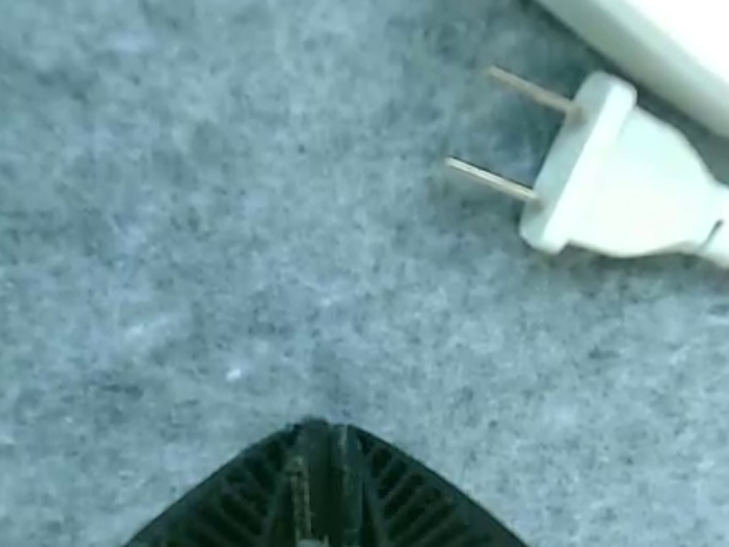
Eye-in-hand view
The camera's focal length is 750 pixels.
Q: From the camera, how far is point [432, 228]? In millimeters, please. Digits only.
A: 112
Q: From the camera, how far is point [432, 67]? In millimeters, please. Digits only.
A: 108
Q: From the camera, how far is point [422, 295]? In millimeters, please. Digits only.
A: 115
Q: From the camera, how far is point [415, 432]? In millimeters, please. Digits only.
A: 120
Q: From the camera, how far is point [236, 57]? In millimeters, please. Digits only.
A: 107
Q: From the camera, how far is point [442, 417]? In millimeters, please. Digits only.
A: 119
